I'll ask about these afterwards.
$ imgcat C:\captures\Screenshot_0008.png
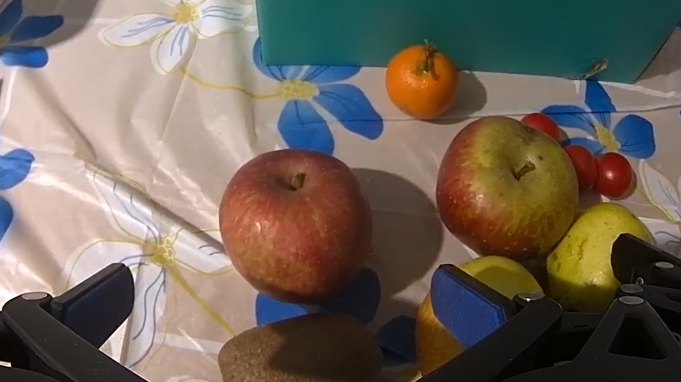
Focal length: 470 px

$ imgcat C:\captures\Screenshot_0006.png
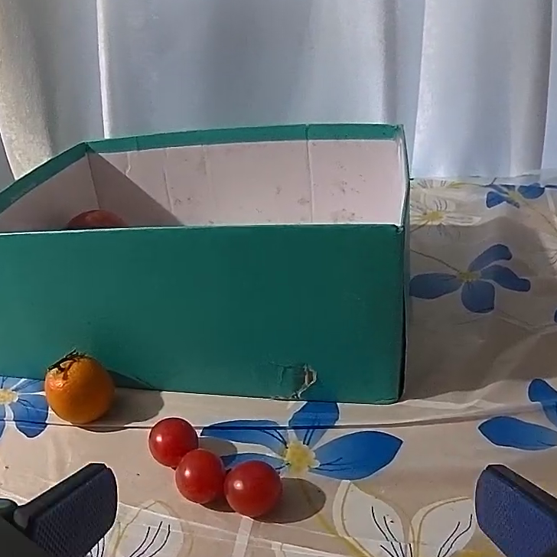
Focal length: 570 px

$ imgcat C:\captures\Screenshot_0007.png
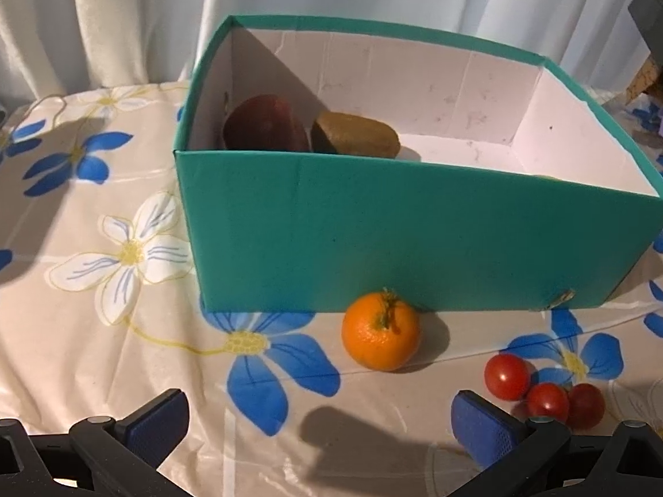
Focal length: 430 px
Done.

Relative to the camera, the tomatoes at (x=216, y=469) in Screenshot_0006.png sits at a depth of 26.1 cm.
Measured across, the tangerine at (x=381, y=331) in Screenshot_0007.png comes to 4.1 cm.
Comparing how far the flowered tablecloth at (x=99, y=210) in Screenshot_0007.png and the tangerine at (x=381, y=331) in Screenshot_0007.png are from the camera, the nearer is the tangerine.
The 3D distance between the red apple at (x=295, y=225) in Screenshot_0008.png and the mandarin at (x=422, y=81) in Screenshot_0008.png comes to 11.3 cm.
